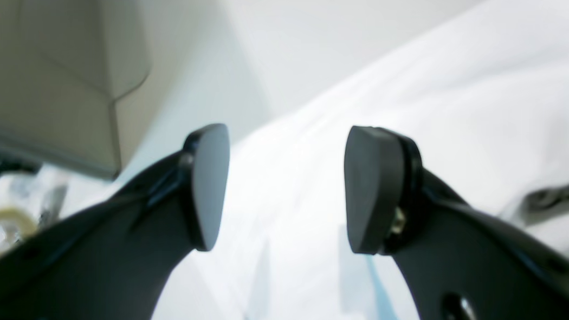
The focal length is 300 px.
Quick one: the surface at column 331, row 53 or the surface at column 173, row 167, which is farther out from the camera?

the surface at column 331, row 53

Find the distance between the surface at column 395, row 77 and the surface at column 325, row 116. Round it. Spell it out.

six centimetres

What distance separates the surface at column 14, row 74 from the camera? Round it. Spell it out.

twenty-seven centimetres

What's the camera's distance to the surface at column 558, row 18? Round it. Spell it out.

nineteen centimetres

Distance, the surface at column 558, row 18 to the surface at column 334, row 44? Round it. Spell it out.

sixteen centimetres

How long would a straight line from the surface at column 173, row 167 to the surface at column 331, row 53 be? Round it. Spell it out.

twenty-one centimetres

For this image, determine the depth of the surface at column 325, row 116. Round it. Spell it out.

twenty-four centimetres

